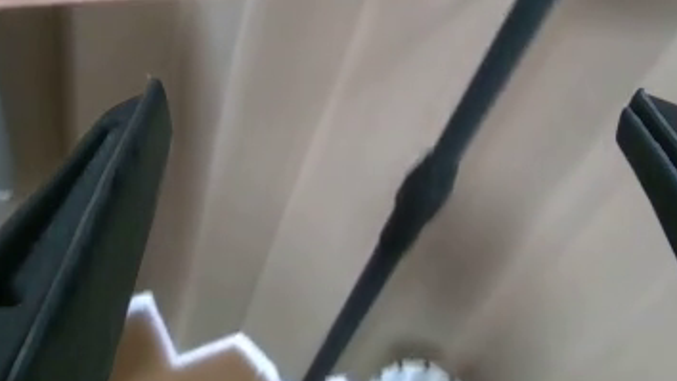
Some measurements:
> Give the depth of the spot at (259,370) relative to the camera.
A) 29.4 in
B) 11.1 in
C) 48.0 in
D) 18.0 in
C) 48.0 in
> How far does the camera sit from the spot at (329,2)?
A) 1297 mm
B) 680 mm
B) 680 mm
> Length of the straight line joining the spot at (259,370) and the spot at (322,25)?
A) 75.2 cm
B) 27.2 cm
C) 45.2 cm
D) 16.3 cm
A) 75.2 cm
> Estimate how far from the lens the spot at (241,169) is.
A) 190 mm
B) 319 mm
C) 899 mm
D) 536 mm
C) 899 mm
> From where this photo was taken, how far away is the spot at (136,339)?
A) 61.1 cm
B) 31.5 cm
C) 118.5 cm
C) 118.5 cm
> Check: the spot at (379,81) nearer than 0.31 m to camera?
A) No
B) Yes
A) No
